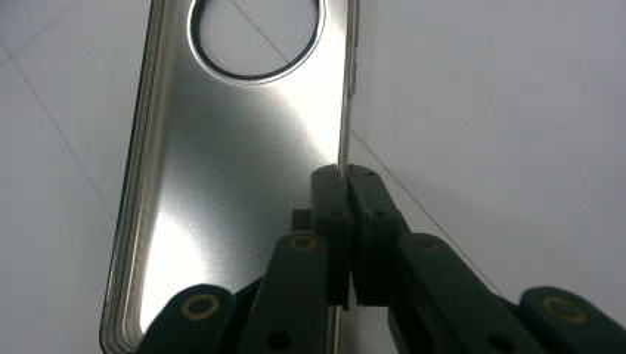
Can you tell me whether the phone case at pixel (244,170) or the spot at pixel (73,43) is closer to the camera? If it isn't there, say 'None'.
the phone case at pixel (244,170)
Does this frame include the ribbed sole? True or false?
false
